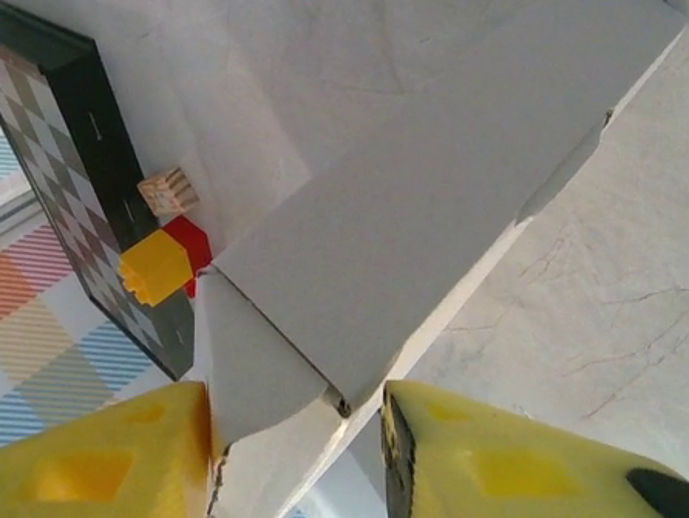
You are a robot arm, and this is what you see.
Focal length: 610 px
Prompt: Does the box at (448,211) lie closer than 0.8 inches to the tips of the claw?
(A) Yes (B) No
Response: B

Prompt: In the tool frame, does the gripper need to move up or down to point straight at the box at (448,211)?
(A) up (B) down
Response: A

